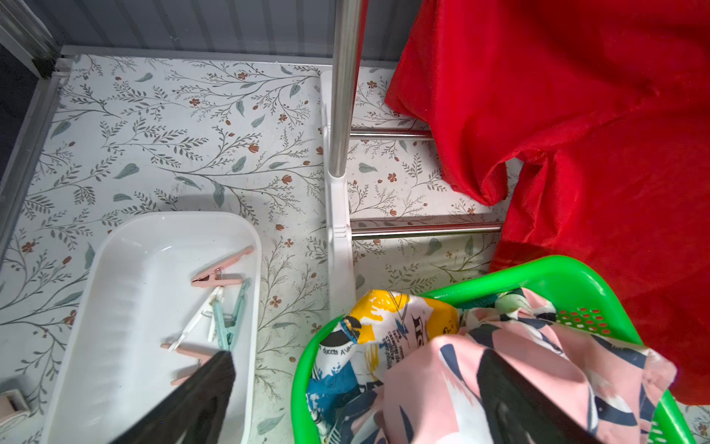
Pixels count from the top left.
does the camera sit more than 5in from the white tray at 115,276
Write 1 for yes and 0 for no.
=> 1
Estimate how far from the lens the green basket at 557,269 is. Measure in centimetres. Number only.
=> 29.1
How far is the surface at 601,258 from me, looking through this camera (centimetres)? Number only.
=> 31.1
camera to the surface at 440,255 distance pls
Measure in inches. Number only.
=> 14.7
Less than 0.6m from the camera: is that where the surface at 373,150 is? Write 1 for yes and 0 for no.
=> 1
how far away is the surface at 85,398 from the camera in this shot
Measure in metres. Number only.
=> 0.232
